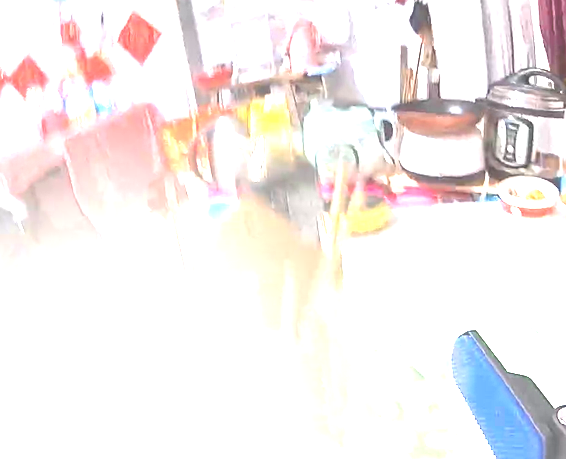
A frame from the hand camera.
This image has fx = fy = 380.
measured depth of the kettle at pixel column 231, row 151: 110.3 cm.
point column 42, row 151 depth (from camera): 148.7 cm.
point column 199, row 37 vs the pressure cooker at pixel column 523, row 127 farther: Point column 199, row 37.
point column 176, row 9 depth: 217.0 cm.
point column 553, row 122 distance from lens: 70.1 cm.
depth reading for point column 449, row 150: 82.0 cm.
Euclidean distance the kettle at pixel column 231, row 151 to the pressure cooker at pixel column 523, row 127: 80.7 cm.
